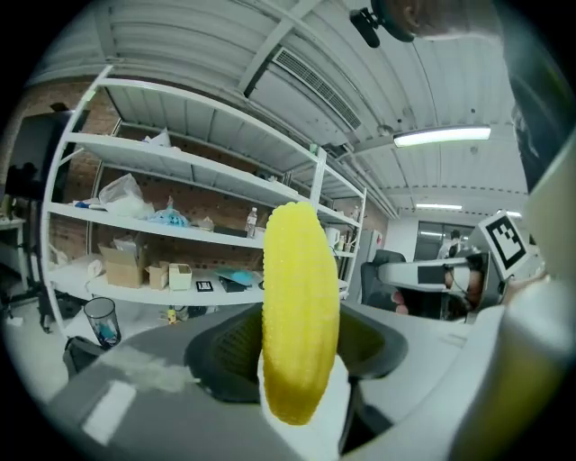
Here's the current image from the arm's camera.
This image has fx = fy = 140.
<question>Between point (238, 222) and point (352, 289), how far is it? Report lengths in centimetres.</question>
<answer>It comes to 221.7cm.</answer>
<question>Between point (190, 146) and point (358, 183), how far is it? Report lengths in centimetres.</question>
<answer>It comes to 267.8cm.</answer>
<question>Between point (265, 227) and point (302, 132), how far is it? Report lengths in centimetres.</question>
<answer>It comes to 137.9cm.</answer>
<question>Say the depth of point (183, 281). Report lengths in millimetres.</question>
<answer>About 705mm from the camera.</answer>
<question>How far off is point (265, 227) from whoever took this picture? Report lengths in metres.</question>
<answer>It's 1.595m away.</answer>
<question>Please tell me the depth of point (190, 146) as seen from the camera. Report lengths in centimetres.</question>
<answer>Point (190, 146) sits about 99.5cm away.</answer>
